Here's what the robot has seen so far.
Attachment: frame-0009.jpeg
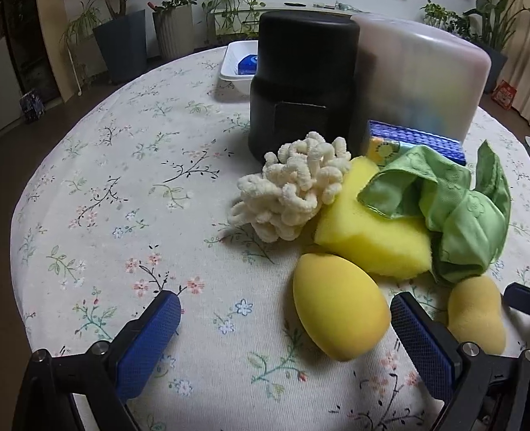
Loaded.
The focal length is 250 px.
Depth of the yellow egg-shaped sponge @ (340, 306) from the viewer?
around 9.5 centimeters

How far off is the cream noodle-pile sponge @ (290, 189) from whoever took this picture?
around 11.7 centimeters

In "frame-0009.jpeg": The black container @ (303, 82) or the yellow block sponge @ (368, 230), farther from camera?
the black container

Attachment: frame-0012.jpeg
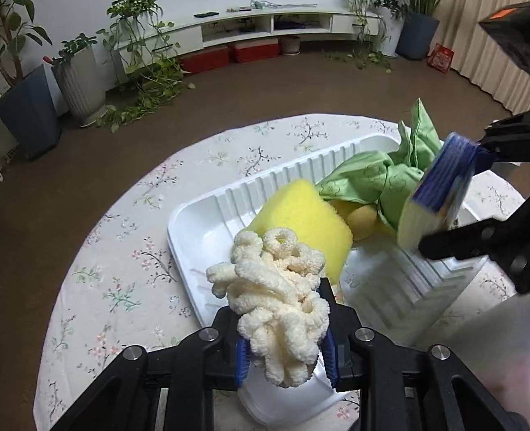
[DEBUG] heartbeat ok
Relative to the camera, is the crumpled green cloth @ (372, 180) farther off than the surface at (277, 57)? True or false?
false

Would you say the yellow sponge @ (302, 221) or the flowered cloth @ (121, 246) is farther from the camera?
the flowered cloth

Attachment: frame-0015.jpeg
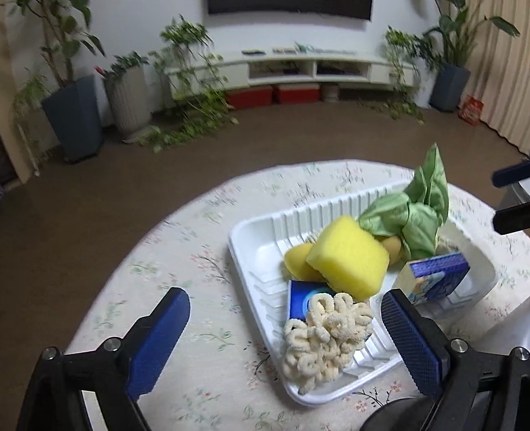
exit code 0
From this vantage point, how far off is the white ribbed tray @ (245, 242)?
around 26.8 centimeters

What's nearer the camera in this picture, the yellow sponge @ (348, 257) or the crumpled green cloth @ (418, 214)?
the yellow sponge

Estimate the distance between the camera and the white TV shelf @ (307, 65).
around 165.1 centimeters

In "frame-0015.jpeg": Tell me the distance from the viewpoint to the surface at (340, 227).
around 20.8 centimeters

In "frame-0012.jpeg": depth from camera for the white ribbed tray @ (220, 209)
around 23.7 centimeters

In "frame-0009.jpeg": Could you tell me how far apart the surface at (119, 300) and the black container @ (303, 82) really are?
around 17.6 centimeters

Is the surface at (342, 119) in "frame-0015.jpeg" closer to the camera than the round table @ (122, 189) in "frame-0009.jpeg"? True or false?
false

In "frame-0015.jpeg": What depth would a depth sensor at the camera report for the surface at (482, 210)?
around 32.1 centimeters

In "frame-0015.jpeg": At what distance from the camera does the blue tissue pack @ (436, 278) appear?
around 18.5 centimeters

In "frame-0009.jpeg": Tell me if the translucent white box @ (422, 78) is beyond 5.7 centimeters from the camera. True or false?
true

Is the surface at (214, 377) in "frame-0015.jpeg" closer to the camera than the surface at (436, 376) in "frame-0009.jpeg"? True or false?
false

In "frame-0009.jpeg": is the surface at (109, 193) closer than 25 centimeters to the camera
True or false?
true

